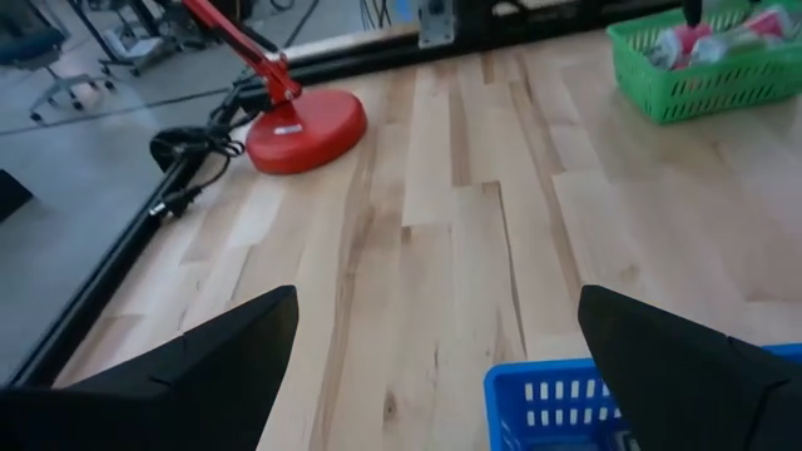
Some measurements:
measured fingertip distance to the green tray at pixel (753,79): 38.7 cm
claw alignment to the blue tray at pixel (553,407): 6.3 cm to the right / 9.6 cm down
forward reach from fingertips to the blue tray at pixel (553,407): 6.1 cm
